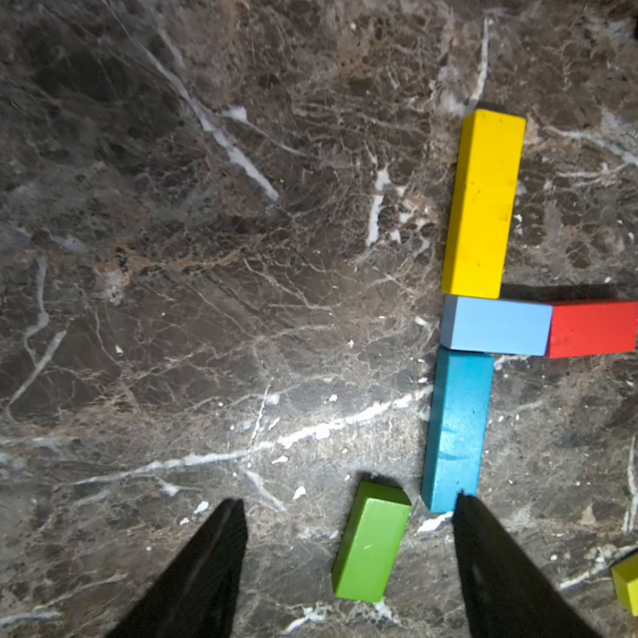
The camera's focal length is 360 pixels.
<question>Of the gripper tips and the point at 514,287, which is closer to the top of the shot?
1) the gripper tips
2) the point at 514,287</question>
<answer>2</answer>
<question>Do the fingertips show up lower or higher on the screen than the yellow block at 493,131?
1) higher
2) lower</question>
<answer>2</answer>
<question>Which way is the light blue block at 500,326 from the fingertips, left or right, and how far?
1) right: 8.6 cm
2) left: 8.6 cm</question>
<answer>1</answer>
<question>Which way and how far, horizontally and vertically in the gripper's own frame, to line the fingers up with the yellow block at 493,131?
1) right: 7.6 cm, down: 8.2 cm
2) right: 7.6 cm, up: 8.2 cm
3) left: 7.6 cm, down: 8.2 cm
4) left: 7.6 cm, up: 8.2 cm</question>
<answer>2</answer>
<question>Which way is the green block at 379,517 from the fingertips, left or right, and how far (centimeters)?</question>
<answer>Right: 2.0 cm</answer>
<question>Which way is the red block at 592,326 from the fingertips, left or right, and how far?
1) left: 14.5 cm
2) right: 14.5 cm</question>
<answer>2</answer>
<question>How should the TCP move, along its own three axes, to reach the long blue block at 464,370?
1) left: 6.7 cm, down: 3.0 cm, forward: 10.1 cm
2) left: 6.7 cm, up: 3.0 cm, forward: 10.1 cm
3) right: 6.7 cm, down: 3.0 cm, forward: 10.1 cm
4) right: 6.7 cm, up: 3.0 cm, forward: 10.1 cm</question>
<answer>3</answer>
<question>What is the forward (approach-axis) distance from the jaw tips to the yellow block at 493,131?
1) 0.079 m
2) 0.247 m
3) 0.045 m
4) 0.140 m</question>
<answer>4</answer>
